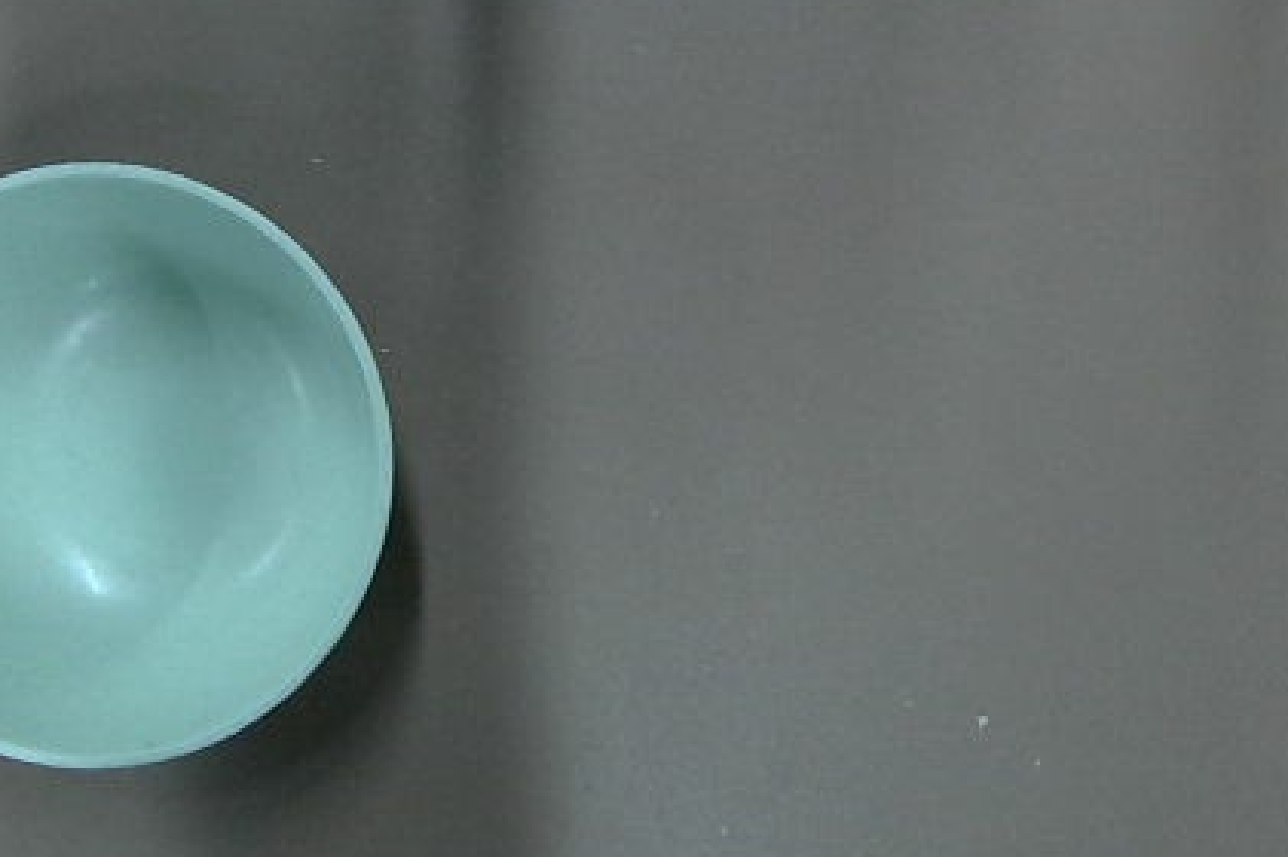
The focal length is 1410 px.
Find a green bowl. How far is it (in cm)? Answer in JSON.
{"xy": [96, 442], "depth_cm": 37.1}
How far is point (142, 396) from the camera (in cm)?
37.2
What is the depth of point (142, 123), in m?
0.375
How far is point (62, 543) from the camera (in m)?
0.367
